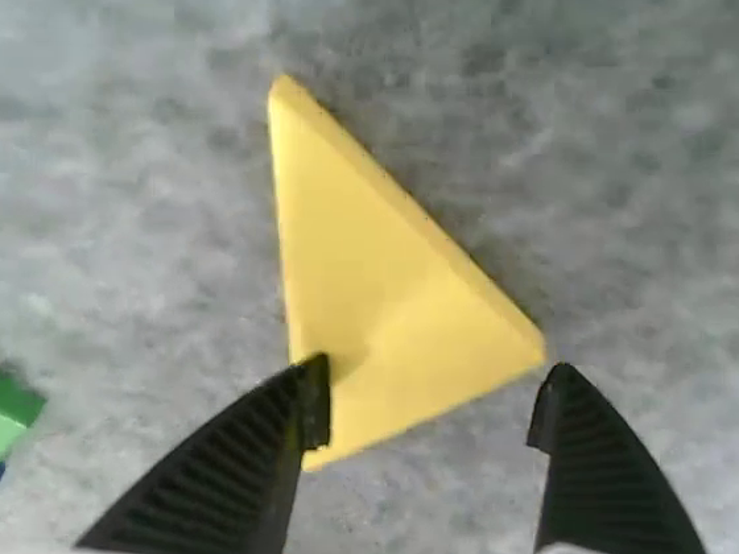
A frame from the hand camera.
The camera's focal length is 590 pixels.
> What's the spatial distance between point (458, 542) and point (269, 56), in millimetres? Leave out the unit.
145
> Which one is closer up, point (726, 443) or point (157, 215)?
point (157, 215)
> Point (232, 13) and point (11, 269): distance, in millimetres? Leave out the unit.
74
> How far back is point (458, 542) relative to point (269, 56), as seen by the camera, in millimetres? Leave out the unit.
82
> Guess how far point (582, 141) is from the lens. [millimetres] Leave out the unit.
98
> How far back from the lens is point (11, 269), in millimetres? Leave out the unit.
124
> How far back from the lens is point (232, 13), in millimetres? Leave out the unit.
89
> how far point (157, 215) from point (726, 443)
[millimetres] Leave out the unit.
137
